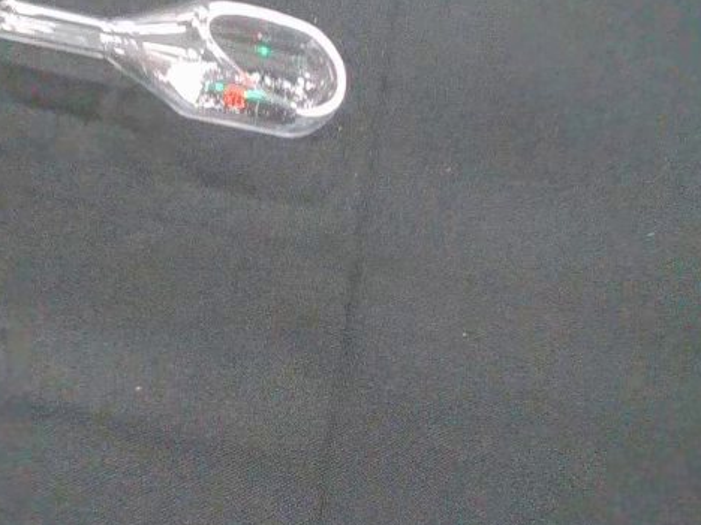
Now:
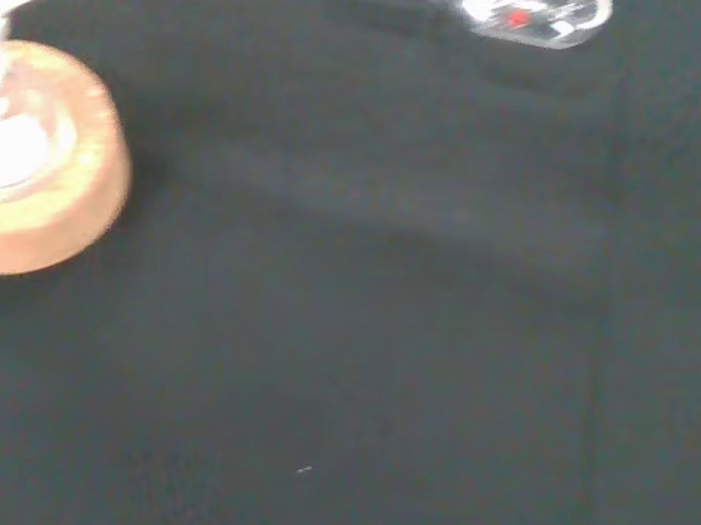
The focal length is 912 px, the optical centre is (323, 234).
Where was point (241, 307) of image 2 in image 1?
out of view
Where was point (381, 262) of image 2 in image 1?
[13, 457]
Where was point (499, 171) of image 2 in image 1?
[198, 309]
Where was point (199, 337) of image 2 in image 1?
out of view
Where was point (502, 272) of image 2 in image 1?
[191, 461]
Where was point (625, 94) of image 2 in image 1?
[369, 199]
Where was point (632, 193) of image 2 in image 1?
[373, 335]
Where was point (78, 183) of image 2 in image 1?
out of view
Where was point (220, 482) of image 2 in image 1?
out of view
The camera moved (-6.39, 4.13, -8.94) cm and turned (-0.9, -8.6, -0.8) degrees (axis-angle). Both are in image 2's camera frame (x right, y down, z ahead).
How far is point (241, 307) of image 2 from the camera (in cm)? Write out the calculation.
In image 1: out of view, so can't triangulate
Depth by eye: about 32.0 cm
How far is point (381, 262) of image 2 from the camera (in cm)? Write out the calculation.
In image 1: (13, 457)
Lens distortion: small
Corrected for the turn = (13, 457) rotated by (0.9, 8.6, 0.8) degrees = (157, 430)
Disparity in x = 157 - 381 = -224 px
Pixels from centre = 157 - 323 = -166 px
Depth = (focal length * move right - pixels from centre * move ahead) / disparity = (912 * (-6.39) - (-166) * (-8.94)) / (-224) = (-5827.68 - 1484.04) / (-224) = -7311.72 / (-224) = 32.6 cm
